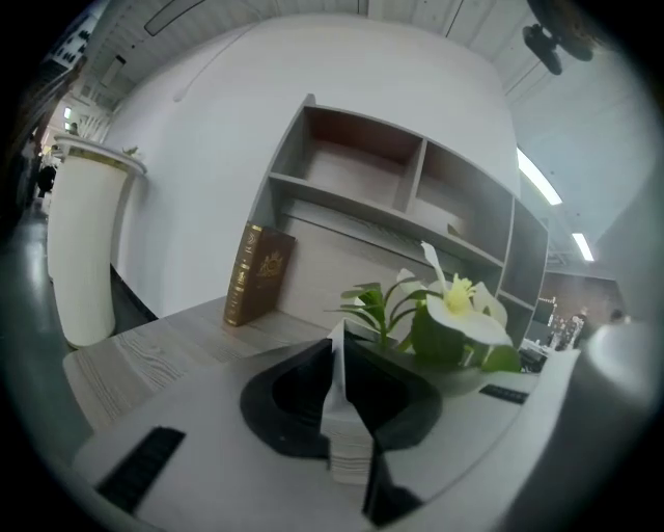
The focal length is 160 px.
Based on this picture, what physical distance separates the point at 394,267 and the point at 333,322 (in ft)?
0.78

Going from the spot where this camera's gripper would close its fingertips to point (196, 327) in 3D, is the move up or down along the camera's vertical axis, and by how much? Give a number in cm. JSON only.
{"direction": "down", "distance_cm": 6.8}

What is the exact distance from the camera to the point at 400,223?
325 millimetres

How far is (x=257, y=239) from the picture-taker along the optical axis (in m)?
0.28

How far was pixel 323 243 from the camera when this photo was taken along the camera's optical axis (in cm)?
43.2

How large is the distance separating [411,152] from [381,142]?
84 millimetres

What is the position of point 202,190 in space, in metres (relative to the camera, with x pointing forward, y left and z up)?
(0.450, 0.491, 0.279)

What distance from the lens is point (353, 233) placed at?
1.363 feet

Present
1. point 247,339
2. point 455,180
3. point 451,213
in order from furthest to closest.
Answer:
point 451,213 → point 455,180 → point 247,339

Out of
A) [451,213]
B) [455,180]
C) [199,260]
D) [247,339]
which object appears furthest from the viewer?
[199,260]

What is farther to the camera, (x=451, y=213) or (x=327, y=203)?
(x=451, y=213)

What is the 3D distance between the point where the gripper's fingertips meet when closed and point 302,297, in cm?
35.2

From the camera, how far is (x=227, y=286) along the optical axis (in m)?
0.46

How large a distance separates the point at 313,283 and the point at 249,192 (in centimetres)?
35.7

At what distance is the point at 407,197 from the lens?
0.31 m

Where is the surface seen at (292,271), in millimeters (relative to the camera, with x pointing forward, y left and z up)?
(441, 122, -18)

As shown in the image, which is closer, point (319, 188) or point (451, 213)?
point (319, 188)

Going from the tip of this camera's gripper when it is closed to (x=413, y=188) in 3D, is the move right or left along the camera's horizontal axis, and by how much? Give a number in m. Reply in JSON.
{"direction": "right", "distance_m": 0.156}

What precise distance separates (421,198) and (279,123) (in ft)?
1.80

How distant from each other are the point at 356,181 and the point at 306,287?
13.35 inches

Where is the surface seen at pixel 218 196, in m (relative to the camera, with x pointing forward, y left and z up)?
(0.448, 0.405, 0.239)

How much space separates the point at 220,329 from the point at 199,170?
614mm

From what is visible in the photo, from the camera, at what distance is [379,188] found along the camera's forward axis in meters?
0.42

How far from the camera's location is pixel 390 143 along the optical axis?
0.34 meters

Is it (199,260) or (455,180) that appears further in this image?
(199,260)

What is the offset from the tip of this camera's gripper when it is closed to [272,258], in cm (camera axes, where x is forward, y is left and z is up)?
(23.4, 15.0, 7.0)

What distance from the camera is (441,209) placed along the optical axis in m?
0.41
